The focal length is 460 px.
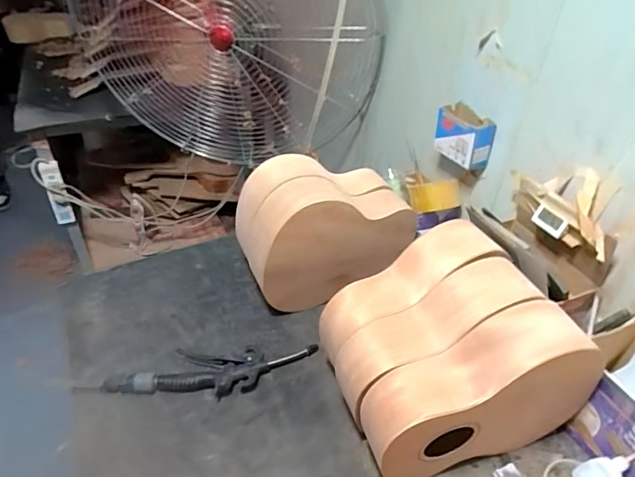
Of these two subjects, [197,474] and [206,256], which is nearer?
[197,474]

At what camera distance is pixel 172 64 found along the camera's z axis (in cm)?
132.3

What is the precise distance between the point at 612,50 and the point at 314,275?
545 mm

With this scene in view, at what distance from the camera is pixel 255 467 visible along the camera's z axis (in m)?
0.608

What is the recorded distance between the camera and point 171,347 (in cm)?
74.4

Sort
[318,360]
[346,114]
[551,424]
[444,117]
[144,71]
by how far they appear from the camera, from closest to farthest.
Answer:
[551,424]
[318,360]
[444,117]
[346,114]
[144,71]

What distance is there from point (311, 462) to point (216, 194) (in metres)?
1.522

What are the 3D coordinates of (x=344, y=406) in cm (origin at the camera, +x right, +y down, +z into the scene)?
(4.1, 25.3, 68.5)

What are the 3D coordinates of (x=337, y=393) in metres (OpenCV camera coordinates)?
(0.031, 0.238, 0.701)

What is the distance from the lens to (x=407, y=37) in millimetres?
1008

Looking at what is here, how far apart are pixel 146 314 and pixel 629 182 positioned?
2.583 ft

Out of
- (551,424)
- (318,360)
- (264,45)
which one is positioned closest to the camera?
(551,424)

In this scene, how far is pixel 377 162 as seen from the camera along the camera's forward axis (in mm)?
1320

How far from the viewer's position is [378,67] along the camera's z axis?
1.120m

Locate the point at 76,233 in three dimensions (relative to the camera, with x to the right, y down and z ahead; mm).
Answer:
(-893, -18, 1704)

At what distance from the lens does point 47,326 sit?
1.704 metres

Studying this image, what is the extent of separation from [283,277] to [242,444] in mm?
249

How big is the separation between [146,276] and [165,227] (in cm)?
103.7

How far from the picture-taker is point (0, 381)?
167.5 cm

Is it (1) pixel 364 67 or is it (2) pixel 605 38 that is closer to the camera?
(2) pixel 605 38

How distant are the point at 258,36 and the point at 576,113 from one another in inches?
27.96

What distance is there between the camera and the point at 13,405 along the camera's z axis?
1663mm
